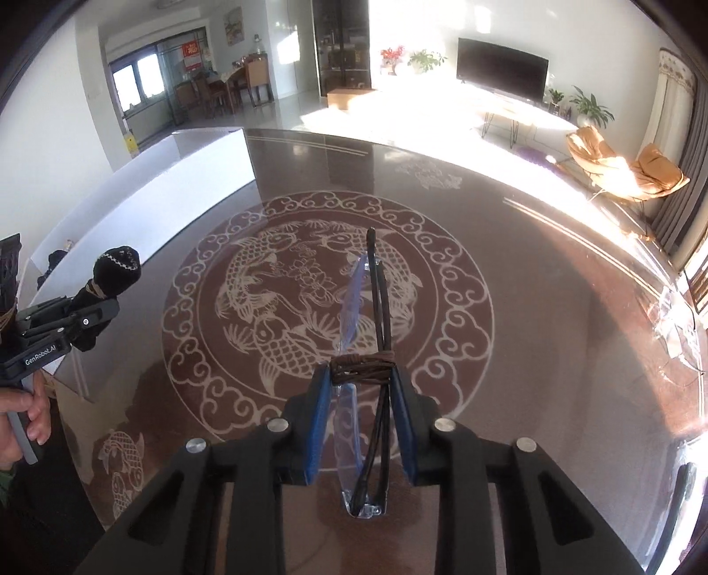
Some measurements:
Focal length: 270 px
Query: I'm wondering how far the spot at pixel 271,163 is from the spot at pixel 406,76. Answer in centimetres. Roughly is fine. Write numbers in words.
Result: two hundred eighty-one centimetres
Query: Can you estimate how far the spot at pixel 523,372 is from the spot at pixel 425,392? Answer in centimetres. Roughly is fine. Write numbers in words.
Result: nine centimetres
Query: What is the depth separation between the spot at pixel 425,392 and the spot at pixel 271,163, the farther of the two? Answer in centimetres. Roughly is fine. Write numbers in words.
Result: twenty-seven centimetres
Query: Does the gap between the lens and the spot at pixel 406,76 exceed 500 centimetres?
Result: no
